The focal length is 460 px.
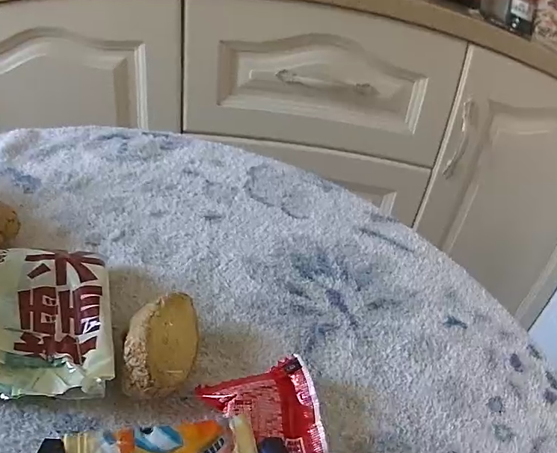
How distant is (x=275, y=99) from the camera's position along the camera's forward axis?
0.651m

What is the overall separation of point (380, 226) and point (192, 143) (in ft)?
0.389

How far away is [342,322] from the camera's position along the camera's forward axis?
17.4 centimetres

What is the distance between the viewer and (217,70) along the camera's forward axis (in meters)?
0.619

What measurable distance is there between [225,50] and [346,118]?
195 millimetres

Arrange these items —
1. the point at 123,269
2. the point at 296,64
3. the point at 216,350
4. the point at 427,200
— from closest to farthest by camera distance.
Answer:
1. the point at 216,350
2. the point at 123,269
3. the point at 296,64
4. the point at 427,200

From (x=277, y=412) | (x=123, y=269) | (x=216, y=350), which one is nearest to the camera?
(x=277, y=412)

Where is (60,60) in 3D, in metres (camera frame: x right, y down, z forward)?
(-0.290, -0.253, 0.585)

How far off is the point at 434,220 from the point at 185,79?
465 millimetres

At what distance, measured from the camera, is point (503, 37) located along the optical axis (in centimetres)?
58.8

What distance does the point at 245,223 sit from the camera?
0.702 feet

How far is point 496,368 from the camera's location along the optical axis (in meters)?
0.170

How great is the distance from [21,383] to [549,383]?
205mm

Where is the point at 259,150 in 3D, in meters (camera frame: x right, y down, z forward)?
(-0.025, -0.114, 0.695)

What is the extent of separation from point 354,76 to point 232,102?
176 mm

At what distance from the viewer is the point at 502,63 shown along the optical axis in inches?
24.13

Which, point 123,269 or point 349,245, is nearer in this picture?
point 123,269

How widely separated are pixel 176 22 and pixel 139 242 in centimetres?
48.0

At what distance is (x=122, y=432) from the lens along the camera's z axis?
0.102 m

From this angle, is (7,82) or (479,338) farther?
(7,82)

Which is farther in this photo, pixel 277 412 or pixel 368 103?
pixel 368 103

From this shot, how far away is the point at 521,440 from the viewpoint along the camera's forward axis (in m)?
0.144

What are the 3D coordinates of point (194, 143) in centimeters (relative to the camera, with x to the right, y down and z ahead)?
(-4.8, -5.0, 27.2)
